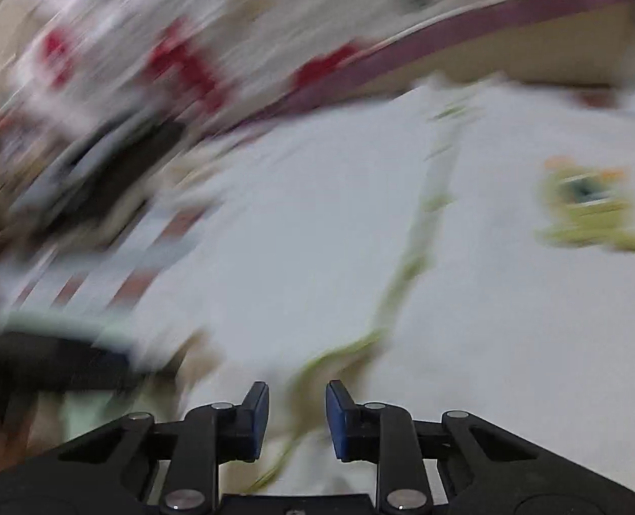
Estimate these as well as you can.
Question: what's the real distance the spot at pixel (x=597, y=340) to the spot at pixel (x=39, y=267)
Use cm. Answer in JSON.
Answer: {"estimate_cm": 97.0}

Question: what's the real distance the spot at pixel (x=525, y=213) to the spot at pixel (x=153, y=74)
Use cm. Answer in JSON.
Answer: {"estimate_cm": 82.7}

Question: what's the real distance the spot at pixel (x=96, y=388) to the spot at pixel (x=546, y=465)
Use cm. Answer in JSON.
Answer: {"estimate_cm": 21.5}

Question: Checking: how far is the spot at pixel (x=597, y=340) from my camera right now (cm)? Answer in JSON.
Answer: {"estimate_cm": 19.4}

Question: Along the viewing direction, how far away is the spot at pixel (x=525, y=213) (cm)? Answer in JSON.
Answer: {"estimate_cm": 30.4}

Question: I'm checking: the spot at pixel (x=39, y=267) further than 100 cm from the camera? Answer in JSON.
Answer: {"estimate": false}

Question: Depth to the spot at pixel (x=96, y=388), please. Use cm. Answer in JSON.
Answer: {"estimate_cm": 17.9}

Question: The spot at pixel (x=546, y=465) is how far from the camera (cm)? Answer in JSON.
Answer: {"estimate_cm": 5.9}

